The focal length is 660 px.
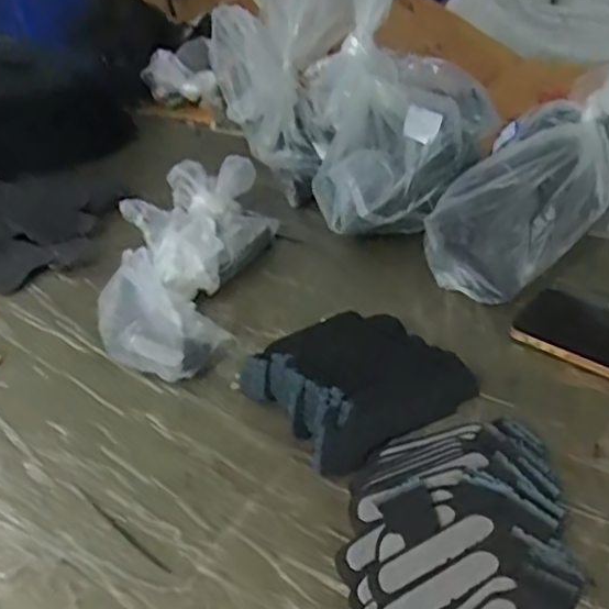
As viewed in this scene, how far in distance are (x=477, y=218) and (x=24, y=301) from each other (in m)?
0.48

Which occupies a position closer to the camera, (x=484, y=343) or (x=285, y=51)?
(x=484, y=343)

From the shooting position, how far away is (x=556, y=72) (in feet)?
2.80

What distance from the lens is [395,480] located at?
451 millimetres

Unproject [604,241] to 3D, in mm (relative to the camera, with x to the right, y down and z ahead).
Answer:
(302, -64, 648)

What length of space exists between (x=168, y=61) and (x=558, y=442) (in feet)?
2.72

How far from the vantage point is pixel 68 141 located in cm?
94.7

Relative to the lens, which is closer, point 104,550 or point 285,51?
point 104,550

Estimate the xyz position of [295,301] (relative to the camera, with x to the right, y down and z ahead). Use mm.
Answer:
(-9, -2, 650)

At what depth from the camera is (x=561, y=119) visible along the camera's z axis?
627 mm

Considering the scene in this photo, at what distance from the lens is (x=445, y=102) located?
2.139 ft

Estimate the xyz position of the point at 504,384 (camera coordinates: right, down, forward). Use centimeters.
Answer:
(16.4, 6.5, 53.0)

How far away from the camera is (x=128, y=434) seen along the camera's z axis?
1.804ft

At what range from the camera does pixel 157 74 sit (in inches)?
40.71

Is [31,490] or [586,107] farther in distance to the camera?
[586,107]

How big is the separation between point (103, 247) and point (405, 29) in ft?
1.97

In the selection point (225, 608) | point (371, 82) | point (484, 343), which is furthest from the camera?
point (371, 82)

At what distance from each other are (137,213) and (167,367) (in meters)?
0.19

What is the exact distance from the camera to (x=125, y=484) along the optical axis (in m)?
0.51

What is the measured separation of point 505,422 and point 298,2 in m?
0.48

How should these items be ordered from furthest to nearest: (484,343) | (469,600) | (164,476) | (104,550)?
1. (484,343)
2. (164,476)
3. (104,550)
4. (469,600)

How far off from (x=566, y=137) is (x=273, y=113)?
313 millimetres

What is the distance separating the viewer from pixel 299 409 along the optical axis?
50.7 cm
